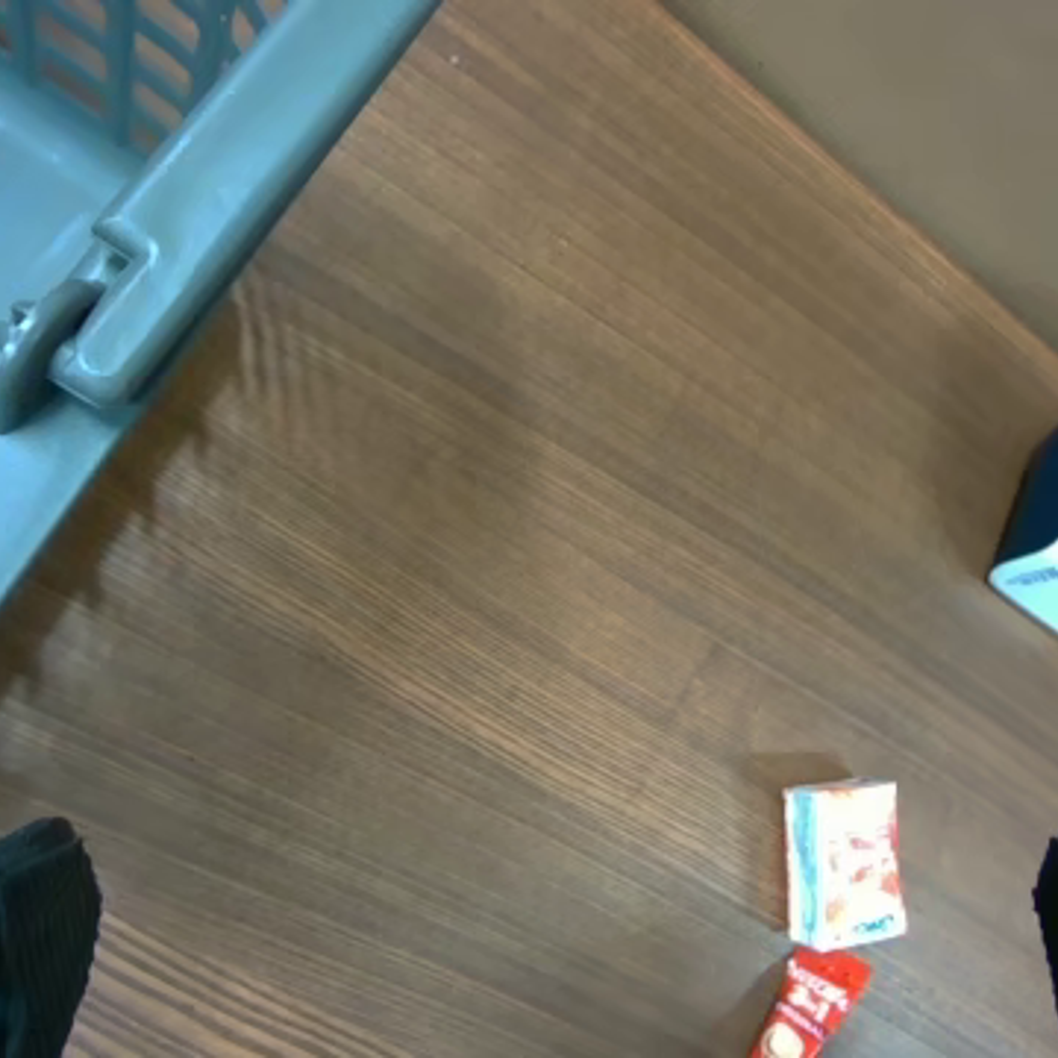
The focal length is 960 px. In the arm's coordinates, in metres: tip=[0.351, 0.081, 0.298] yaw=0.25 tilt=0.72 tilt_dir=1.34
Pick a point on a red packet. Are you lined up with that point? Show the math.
Red packet: at (827, 974)
Going straight down, the gripper lands at: (273, 739)
Offset right in the image ≈ 0.257 m
Offset up in the image ≈ -0.111 m
Image right, in the arm's axes = (cos(yaw), sin(yaw)) = (cos(0.25), sin(0.25)) = (0.969, 0.247)
Image up, in the arm's axes = (-sin(yaw), cos(yaw)) = (-0.247, 0.969)
Move = offset right × image right + offset up × image up = 0.257 × (0.969, 0.247) + (-0.111) × (-0.247, 0.969) = (0.276, -0.044) m
New position = tip + move = (0.351, 0.081) + (0.276, -0.044) = (0.627, 0.037) m
Distance to move = √(0.276² + (-0.044)²) = 0.279 m
Lined up (within 0.02 m)? 0.279 ≥ 0.02, so no
